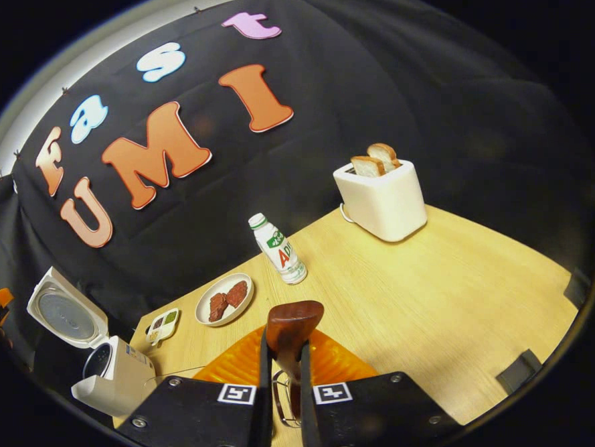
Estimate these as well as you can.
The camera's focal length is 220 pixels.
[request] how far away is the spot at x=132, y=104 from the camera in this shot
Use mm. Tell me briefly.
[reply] The depth of the spot at x=132, y=104 is 484 mm.
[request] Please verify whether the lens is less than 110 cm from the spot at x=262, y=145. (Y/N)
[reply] Y.
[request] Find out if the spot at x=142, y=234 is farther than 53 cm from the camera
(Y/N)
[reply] Y.
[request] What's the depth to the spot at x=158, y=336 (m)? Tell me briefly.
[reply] In camera coordinates, the spot at x=158, y=336 has a depth of 0.49 m.
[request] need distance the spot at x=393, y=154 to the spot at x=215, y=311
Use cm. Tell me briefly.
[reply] The Euclidean distance from the spot at x=393, y=154 to the spot at x=215, y=311 measures 60 cm.
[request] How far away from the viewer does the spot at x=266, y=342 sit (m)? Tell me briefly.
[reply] Seen from the camera, the spot at x=266, y=342 lies at a depth of 0.11 m.
